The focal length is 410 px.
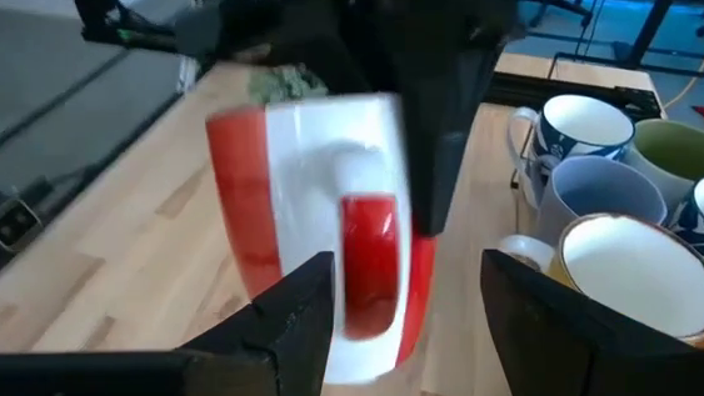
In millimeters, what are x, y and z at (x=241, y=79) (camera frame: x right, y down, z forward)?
(-190, -206, 713)

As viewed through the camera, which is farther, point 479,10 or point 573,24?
point 573,24

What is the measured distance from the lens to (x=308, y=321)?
0.248 feet

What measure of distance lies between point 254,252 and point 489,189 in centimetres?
42.9

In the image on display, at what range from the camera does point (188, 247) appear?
1.522ft

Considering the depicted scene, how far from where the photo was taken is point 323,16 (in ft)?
0.439

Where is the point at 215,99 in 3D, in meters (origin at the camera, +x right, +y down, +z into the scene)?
(-0.220, -0.160, 0.669)

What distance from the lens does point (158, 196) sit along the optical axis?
518 mm

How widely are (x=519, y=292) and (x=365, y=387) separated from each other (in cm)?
31.2

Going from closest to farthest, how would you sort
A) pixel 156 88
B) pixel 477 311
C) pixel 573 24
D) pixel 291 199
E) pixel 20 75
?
1. pixel 291 199
2. pixel 477 311
3. pixel 156 88
4. pixel 20 75
5. pixel 573 24

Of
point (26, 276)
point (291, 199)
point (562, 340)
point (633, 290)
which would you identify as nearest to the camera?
point (562, 340)

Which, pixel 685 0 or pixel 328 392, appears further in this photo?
pixel 685 0

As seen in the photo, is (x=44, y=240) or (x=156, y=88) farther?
(x=156, y=88)

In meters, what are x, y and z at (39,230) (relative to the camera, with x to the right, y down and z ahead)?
(-0.354, 0.037, 0.476)

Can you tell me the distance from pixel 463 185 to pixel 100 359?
1.707 feet

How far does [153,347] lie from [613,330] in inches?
16.17

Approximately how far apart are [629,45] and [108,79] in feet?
10.887

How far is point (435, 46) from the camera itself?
12.2 cm

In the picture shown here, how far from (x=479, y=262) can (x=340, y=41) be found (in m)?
0.364

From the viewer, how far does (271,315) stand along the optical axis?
0.069 metres

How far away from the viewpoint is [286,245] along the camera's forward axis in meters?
0.140

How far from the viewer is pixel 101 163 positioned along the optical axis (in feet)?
1.836

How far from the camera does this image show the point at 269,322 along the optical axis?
0.219 ft
